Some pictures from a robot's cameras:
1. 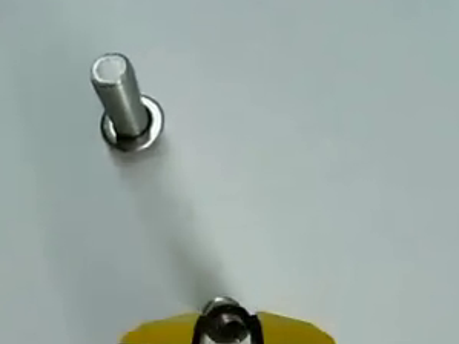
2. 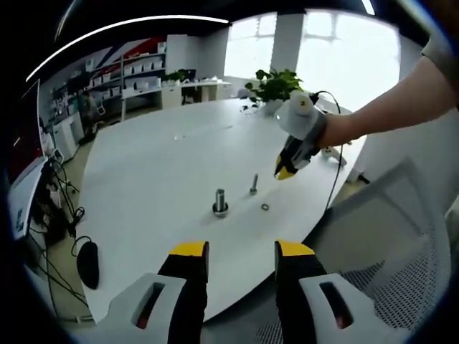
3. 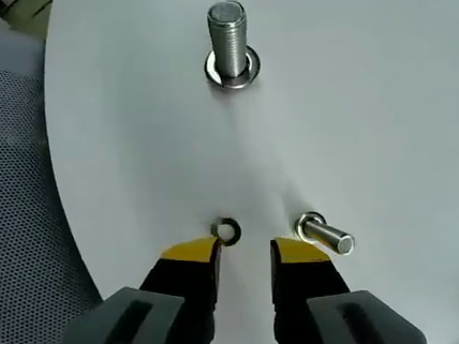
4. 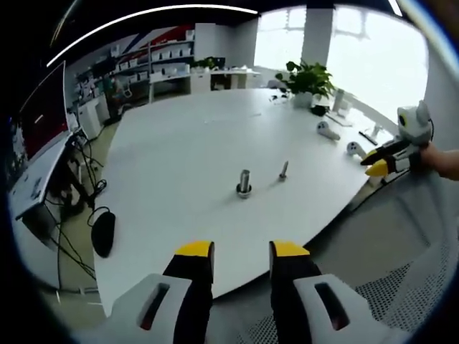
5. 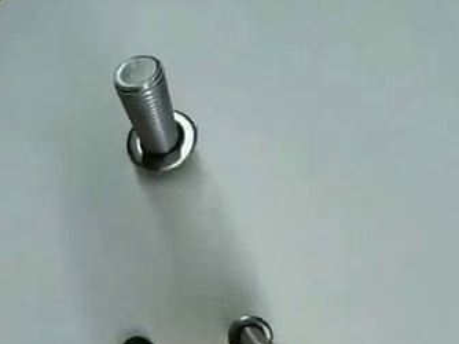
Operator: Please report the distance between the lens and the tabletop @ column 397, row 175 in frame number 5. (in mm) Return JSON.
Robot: {"estimate_mm": 162}
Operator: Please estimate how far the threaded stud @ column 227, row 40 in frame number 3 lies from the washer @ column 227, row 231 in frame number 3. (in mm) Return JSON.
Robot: {"estimate_mm": 112}
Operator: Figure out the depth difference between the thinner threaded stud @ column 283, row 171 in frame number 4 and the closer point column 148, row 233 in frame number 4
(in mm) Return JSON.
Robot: {"estimate_mm": 134}
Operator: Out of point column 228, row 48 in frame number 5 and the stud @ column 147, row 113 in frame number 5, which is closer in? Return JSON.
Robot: {"estimate": "stud @ column 147, row 113 in frame number 5"}
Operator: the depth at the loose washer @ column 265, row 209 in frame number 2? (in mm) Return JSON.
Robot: {"estimate_mm": 356}
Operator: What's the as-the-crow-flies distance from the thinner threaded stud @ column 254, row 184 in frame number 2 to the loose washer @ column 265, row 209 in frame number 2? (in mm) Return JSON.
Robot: {"estimate_mm": 67}
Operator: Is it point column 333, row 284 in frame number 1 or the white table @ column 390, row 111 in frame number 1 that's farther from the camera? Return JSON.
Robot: {"estimate": "white table @ column 390, row 111 in frame number 1"}
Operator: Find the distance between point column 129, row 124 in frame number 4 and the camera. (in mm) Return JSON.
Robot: {"estimate_mm": 632}
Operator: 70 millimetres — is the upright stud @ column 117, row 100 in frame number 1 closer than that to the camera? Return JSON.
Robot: {"estimate": false}
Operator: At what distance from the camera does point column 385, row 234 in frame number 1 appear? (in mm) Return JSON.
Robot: {"estimate_mm": 182}
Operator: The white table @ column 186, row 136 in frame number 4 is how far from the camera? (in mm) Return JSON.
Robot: {"estimate_mm": 528}
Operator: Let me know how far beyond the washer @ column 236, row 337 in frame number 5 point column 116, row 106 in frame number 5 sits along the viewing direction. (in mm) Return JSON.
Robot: {"estimate_mm": 55}
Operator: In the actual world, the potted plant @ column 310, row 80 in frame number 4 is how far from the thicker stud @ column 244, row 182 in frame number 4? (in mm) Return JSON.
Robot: {"estimate_mm": 902}
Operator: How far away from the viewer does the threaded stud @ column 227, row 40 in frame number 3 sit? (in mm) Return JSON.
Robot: {"estimate_mm": 100}
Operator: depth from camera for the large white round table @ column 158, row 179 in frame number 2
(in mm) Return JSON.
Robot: {"estimate_mm": 397}
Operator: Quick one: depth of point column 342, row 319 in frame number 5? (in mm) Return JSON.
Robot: {"estimate_mm": 126}
